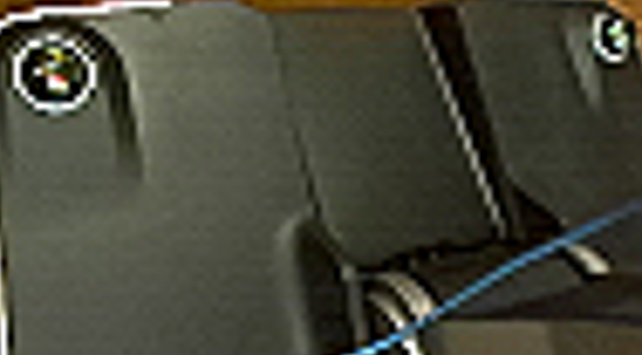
Estimate how far from the lens the surface at [297, 119] is. Round it.
~54 centimeters
Estimate how far from the lens the surface at [256, 310] is. Round it.
~44 centimeters
Estimate how far from the lens the surface at [467, 133] is. Round it.
~59 centimeters
